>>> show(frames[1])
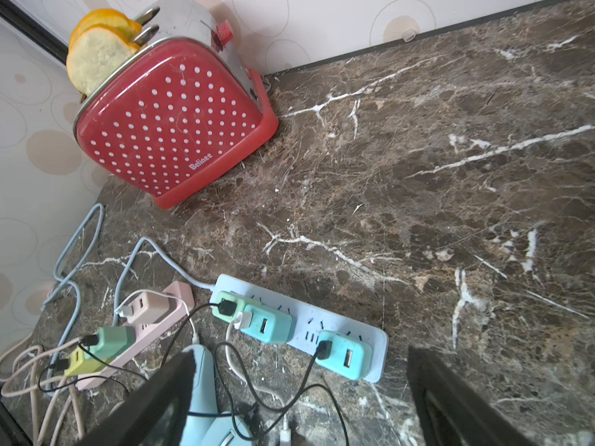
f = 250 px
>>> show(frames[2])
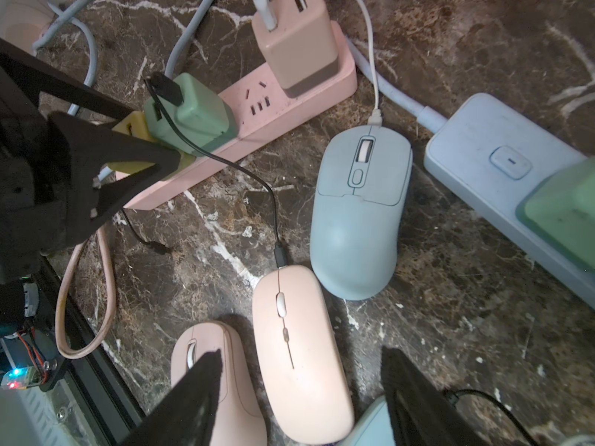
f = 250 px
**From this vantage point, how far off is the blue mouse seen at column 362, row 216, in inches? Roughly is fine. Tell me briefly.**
Around 6 inches.

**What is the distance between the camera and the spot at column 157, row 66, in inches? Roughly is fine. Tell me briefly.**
Somewhere near 11 inches.

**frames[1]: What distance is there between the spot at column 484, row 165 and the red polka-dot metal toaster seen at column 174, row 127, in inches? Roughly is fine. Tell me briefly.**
Somewhere around 16 inches.

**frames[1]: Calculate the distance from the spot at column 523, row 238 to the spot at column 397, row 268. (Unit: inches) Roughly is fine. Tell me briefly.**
Just about 5 inches.

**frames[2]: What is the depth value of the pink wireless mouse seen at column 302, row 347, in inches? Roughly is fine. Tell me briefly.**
About 6 inches.

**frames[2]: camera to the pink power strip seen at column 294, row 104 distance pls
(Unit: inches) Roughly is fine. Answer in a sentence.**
I'd estimate 7 inches.

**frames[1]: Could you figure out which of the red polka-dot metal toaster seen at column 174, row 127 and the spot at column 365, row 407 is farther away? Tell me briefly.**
the red polka-dot metal toaster seen at column 174, row 127

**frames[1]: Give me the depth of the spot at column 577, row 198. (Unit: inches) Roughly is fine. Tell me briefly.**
Somewhere near 9 inches.

